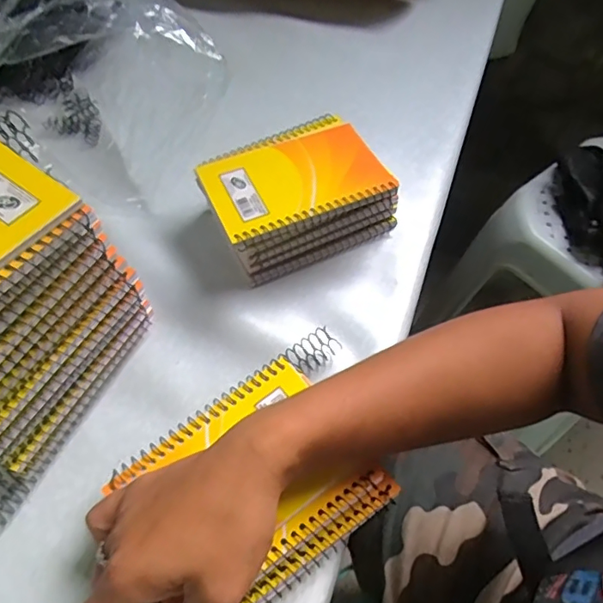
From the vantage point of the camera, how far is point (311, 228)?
0.38m

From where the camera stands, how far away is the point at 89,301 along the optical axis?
307 millimetres

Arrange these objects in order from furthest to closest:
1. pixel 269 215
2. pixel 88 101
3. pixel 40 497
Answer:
pixel 88 101
pixel 269 215
pixel 40 497

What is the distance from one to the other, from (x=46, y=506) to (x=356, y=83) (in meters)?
0.46

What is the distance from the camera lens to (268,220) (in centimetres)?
36.1

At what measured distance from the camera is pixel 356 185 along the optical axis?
378mm

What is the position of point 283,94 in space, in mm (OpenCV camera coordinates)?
(-18, -204, 512)

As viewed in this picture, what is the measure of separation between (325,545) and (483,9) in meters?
0.60

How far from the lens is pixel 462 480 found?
1.536ft

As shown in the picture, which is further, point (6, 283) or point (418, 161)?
point (418, 161)

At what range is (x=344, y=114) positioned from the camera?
505mm

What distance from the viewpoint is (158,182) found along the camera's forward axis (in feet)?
1.43

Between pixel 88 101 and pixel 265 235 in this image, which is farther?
pixel 88 101

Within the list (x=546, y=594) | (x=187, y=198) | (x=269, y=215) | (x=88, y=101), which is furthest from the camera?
(x=88, y=101)

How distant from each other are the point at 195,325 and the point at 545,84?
3.634ft

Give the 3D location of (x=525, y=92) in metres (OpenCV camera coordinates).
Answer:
(0.511, -0.478, 1.185)

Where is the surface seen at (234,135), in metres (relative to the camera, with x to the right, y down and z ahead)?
(-0.063, -0.157, 0.489)

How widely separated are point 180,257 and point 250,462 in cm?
20.9

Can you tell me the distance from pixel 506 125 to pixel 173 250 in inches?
44.31

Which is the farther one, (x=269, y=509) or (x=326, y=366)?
(x=326, y=366)

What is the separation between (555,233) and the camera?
0.73 metres

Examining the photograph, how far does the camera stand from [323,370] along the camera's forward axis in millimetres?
354

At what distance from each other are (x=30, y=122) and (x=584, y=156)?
27.61 inches
